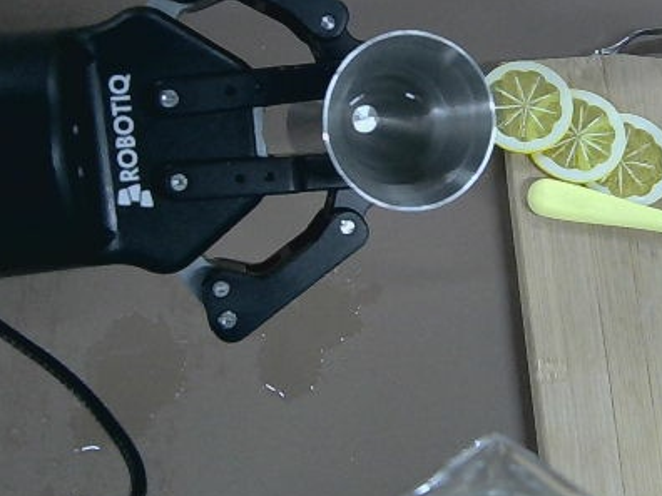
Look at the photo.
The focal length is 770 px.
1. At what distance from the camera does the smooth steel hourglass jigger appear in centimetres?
24.9 cm.
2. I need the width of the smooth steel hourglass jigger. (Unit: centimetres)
5.0 cm.
